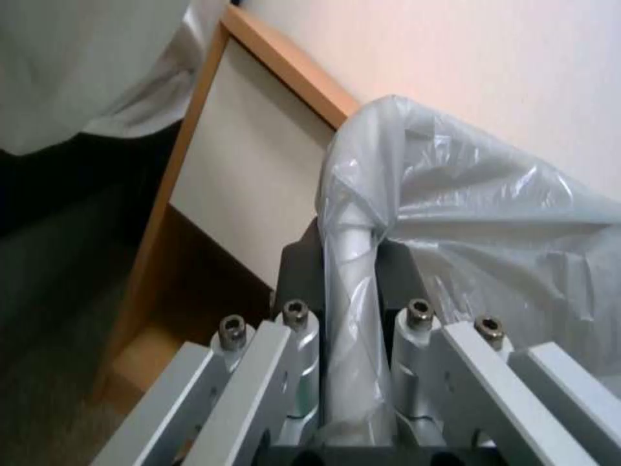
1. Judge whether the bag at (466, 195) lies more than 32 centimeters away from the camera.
nope
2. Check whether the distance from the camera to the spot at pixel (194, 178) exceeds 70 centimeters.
nope
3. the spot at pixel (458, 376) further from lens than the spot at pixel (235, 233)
nope
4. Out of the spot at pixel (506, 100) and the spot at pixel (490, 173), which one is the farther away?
the spot at pixel (506, 100)
